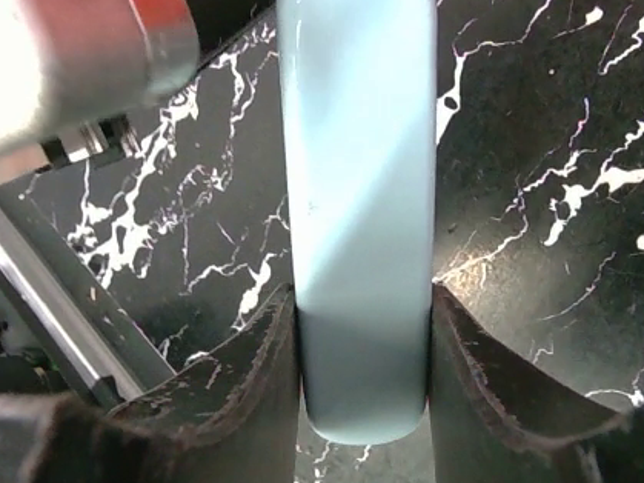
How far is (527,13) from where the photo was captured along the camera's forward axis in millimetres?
238

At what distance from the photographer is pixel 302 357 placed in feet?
0.420

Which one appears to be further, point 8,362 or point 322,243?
point 8,362

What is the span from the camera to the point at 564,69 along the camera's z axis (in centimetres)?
23.0

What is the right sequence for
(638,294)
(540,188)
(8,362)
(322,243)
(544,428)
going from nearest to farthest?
(544,428) → (322,243) → (638,294) → (540,188) → (8,362)

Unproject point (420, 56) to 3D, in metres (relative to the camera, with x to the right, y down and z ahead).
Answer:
(0.018, -0.033, 0.105)

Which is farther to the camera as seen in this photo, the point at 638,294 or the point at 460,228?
the point at 460,228

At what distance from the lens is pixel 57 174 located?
397mm

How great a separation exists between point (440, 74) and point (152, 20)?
0.212 meters

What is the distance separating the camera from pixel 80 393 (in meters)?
0.366

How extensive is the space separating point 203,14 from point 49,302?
300 mm

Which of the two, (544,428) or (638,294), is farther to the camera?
(638,294)

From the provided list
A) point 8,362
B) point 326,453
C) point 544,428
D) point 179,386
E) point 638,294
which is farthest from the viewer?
point 8,362

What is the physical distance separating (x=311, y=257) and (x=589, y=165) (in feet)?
0.502

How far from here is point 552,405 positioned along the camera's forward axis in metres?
0.074

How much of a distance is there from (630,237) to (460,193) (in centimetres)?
7.0

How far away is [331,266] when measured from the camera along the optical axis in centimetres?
11.7

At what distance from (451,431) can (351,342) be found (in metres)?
0.028

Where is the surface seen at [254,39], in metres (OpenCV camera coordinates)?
(-0.035, -0.105, 0.315)

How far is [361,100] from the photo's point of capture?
0.352ft

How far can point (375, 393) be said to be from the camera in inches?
4.97

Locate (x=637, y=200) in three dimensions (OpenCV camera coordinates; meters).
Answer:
(0.117, -0.015, 0.214)

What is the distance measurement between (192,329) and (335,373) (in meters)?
0.218
